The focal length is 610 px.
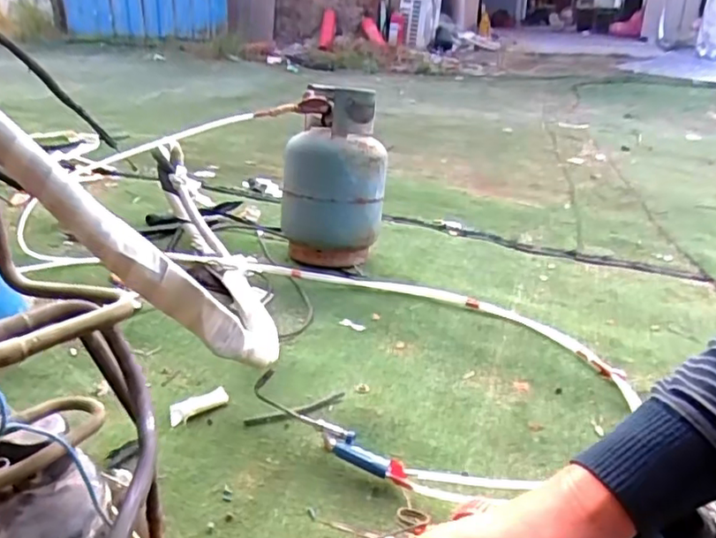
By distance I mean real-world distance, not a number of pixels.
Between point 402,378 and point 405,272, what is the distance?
50.5 cm

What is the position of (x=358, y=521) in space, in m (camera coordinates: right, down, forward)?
(0.000, 0.328, 0.804)

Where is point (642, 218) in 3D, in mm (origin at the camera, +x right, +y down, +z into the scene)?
(970, -172, 2123)

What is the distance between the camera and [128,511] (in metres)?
0.354

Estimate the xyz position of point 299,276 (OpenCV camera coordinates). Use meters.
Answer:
(-0.134, 0.016, 1.412)

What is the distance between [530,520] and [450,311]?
97.9 centimetres

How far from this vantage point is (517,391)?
1112mm

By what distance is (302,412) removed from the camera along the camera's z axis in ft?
3.189

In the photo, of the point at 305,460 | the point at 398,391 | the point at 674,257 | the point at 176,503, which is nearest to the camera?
the point at 176,503

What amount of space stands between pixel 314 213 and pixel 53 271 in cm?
59.5

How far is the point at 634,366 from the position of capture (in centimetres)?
118.7

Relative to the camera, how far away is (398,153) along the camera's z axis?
2.805 m

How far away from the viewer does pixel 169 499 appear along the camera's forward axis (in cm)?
81.0

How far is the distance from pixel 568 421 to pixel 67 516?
0.832 meters

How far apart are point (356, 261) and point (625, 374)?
0.651 meters

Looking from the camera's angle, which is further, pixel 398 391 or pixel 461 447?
pixel 398 391

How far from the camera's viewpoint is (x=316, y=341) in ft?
3.988

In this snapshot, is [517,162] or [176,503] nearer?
[176,503]

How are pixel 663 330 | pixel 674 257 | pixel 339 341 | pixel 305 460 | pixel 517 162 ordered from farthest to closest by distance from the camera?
pixel 517 162 → pixel 674 257 → pixel 663 330 → pixel 339 341 → pixel 305 460

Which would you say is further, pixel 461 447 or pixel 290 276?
pixel 290 276

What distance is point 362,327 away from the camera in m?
1.276

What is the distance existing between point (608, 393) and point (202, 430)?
2.291 feet

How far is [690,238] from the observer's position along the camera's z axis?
198.7cm
